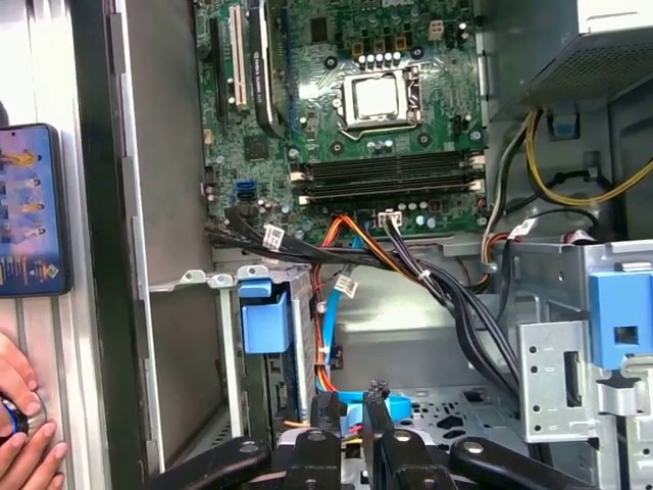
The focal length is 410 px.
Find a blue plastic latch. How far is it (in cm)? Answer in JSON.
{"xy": [619, 295], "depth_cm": 18.8}
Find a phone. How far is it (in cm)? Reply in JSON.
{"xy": [35, 245], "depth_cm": 38.6}
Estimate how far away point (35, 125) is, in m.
0.382
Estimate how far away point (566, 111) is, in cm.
33.3
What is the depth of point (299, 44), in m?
0.353
